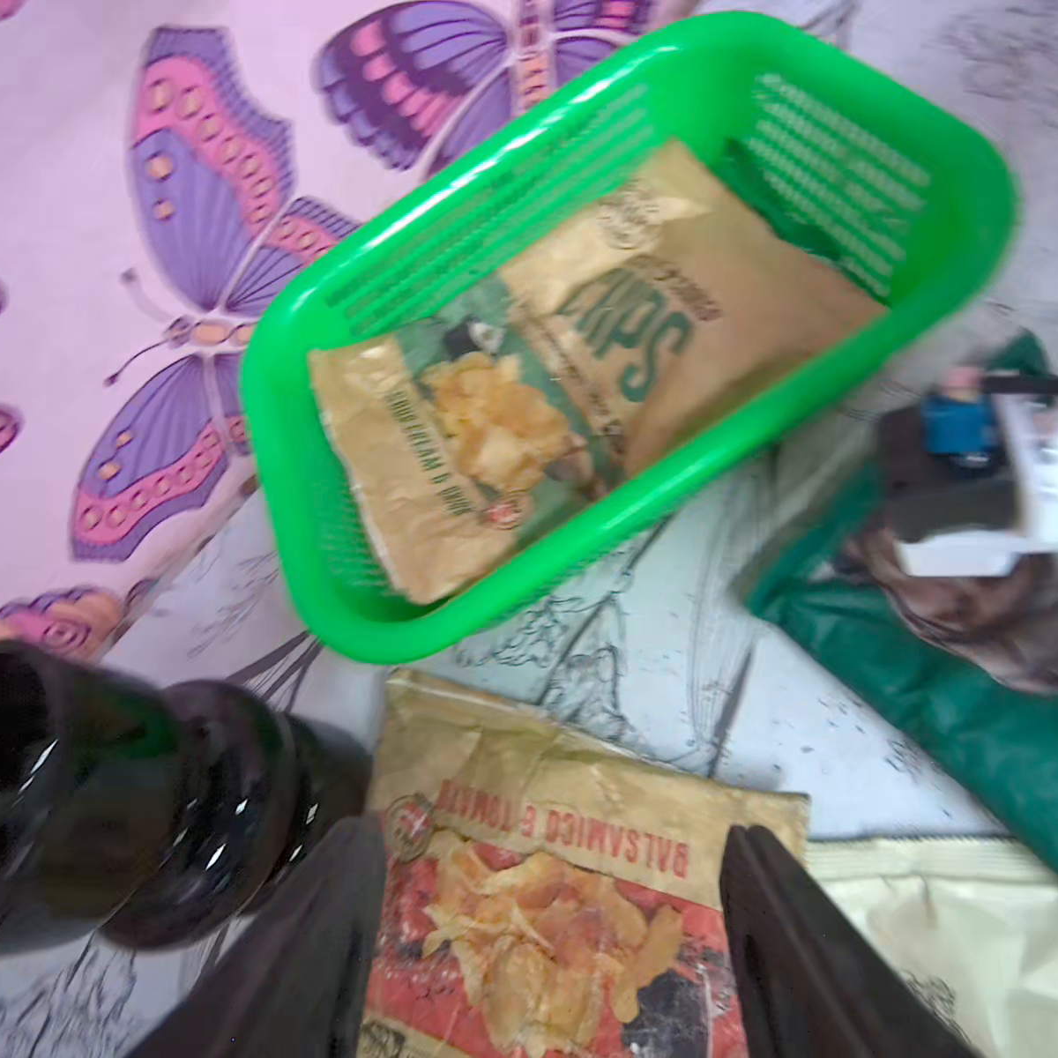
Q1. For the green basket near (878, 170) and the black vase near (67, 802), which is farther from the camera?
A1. the green basket

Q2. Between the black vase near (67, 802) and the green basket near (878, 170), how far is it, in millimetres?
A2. 406 mm

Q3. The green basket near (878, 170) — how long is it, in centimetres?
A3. 35.9 cm

